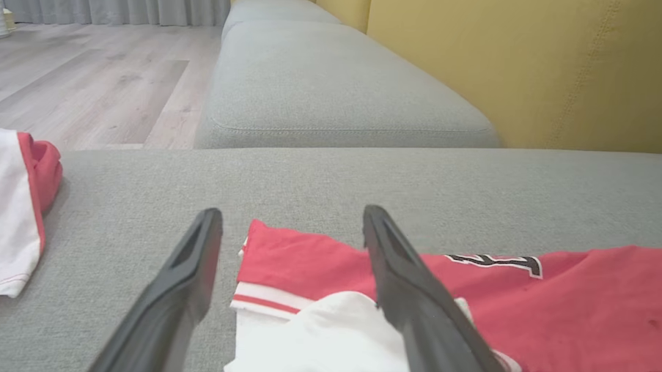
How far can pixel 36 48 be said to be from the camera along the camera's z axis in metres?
2.210

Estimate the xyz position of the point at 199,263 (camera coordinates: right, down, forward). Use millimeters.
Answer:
(-31, 18, 81)

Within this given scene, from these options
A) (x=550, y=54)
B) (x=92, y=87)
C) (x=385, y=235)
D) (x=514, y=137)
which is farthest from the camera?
(x=92, y=87)

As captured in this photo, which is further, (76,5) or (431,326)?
(76,5)

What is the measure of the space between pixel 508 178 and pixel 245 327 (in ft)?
1.079

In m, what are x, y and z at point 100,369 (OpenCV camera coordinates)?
(-0.038, 0.031, 0.055)

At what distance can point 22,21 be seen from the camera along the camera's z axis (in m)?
2.961

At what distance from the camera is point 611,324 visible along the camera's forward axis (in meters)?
0.232

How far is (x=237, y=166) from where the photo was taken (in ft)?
1.275

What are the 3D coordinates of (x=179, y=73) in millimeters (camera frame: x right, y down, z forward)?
(-852, -639, 1939)

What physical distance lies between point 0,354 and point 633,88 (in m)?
0.839

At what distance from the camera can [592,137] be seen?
2.145ft

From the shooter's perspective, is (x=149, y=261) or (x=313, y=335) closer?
(x=313, y=335)

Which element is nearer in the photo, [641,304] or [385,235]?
[385,235]

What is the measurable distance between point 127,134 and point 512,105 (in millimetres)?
1207

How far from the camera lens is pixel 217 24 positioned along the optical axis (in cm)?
338.2

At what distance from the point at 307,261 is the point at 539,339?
14.2 centimetres

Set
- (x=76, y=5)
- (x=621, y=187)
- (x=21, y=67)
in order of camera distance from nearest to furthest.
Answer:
(x=621, y=187) < (x=21, y=67) < (x=76, y=5)

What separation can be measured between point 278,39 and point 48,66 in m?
1.726

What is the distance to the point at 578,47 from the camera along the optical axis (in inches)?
23.73

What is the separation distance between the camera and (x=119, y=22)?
10.420 ft

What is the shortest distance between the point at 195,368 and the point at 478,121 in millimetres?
653

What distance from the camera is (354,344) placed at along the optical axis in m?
0.187
